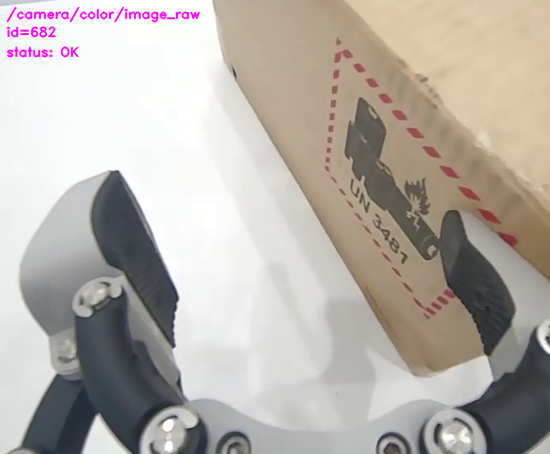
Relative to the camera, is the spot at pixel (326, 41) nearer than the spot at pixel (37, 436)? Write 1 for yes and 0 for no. 0
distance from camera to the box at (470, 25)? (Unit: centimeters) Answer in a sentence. The camera sees the box at (470, 25) at a depth of 9.8 centimeters.
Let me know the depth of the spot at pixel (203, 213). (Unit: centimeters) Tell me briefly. The depth of the spot at pixel (203, 213) is 27.4 centimeters.
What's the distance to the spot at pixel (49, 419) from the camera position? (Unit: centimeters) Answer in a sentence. The spot at pixel (49, 419) appears at a camera distance of 8.4 centimeters.
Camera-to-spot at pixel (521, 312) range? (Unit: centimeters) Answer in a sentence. In this image, the depth of the spot at pixel (521, 312) is roughly 7.9 centimeters.
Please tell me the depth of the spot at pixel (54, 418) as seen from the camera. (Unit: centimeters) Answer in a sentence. Looking through the camera, the spot at pixel (54, 418) is about 8.4 centimeters away.
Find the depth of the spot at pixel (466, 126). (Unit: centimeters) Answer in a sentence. The camera is separated from the spot at pixel (466, 126) by 9.5 centimeters.
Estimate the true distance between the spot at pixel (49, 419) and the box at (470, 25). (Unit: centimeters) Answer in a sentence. The spot at pixel (49, 419) and the box at (470, 25) are 14.2 centimeters apart.
